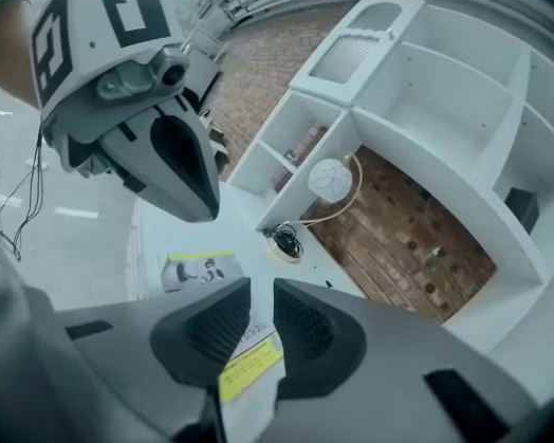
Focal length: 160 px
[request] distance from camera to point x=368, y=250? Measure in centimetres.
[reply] ~61.0 cm
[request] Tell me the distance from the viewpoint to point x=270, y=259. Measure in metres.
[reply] ~0.513 m
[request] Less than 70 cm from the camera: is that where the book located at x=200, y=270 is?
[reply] yep
